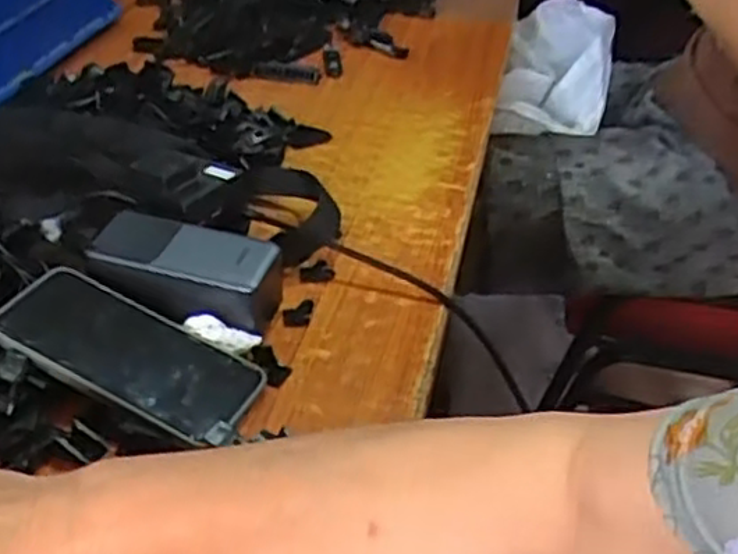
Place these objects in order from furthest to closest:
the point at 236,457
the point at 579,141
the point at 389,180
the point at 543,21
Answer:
1. the point at 543,21
2. the point at 579,141
3. the point at 389,180
4. the point at 236,457

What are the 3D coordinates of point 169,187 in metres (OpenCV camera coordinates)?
(-0.151, -0.068, 0.642)

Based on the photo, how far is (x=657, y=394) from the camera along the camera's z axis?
1.166m

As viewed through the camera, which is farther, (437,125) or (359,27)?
(359,27)

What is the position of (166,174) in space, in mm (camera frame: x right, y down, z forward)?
(-153, -77, 642)

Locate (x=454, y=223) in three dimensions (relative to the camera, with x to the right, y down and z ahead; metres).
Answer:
(0.070, -0.045, 0.746)

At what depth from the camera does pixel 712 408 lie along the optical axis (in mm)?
324

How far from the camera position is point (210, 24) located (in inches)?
40.99

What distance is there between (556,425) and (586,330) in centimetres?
74.5

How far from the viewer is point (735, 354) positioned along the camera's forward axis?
1109mm

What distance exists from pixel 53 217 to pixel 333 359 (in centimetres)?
22.4

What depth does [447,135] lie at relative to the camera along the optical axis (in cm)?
89.2

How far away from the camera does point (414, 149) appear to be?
863 mm

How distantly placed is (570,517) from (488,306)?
2.771 feet

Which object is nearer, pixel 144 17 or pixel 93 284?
pixel 93 284

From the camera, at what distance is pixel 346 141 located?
0.868 m

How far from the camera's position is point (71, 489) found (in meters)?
0.361

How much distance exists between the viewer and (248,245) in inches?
22.71

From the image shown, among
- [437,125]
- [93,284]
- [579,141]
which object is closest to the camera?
[93,284]

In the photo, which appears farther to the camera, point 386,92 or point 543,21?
point 543,21

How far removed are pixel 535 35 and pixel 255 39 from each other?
1.446 ft

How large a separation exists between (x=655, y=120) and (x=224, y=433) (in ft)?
2.707

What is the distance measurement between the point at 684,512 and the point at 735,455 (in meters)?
0.029
